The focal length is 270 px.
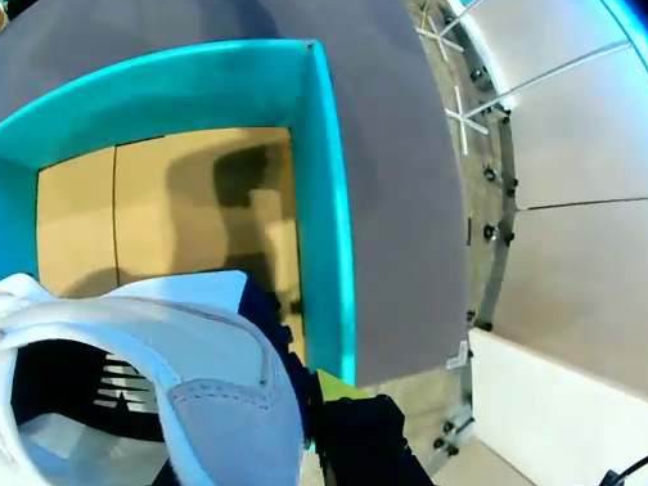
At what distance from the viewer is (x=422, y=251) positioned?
0.335 m

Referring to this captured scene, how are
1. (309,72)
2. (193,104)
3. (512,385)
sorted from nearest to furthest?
(309,72)
(193,104)
(512,385)

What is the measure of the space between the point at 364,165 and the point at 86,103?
0.305 m

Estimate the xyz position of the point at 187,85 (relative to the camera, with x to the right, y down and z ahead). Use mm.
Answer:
(-109, -136, 180)

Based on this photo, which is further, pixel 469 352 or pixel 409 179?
pixel 469 352

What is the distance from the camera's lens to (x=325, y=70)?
16.3 cm

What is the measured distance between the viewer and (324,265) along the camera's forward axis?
0.195m

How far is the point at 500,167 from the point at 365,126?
1.529m

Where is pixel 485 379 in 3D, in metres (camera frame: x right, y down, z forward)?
(0.853, 0.666, 1.086)

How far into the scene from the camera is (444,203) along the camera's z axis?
0.345m

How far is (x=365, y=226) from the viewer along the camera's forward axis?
31.6 cm

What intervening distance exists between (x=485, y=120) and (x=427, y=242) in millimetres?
1577

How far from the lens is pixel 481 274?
1298mm

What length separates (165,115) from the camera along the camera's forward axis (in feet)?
0.710

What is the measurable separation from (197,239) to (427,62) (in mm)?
438

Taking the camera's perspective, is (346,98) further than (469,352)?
No

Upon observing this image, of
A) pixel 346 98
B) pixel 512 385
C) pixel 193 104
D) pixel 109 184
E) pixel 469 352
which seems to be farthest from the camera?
pixel 469 352

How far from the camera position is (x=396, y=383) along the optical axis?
1.173 meters

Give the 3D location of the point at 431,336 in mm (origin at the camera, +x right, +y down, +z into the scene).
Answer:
(151, 124, 340)

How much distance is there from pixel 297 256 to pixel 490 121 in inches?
69.25

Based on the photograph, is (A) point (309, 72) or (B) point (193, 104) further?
(B) point (193, 104)

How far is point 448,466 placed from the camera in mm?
1163

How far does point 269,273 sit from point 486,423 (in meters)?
1.601
